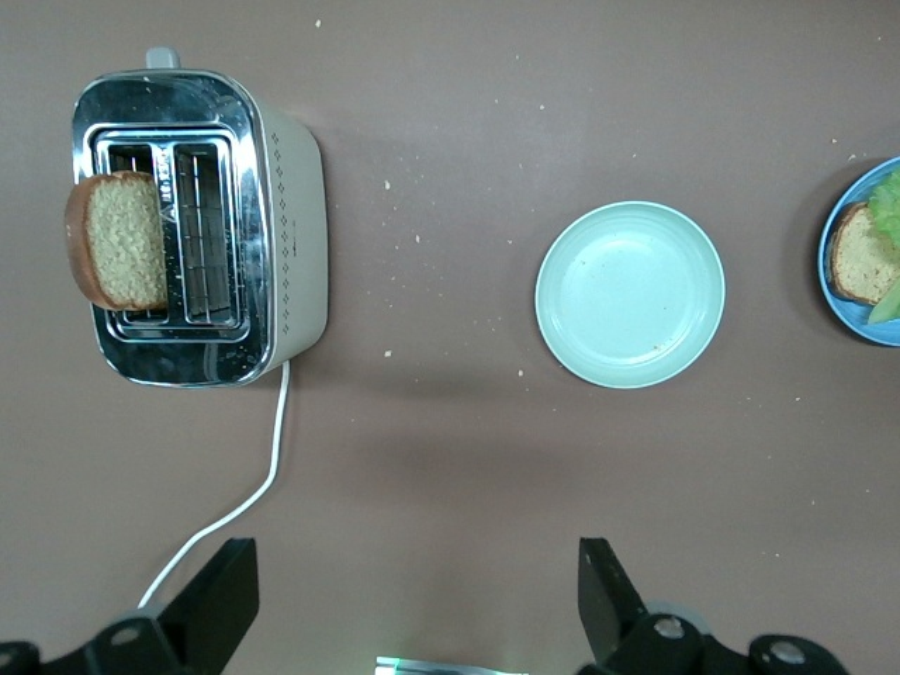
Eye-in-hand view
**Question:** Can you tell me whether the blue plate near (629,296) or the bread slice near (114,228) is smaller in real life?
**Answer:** The bread slice.

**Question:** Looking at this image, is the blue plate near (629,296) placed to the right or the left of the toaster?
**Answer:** Right.

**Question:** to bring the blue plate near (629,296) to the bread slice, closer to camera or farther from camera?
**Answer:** Closer.

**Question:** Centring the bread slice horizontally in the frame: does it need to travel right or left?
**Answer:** Right.

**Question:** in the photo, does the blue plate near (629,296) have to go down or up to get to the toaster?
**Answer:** Up.

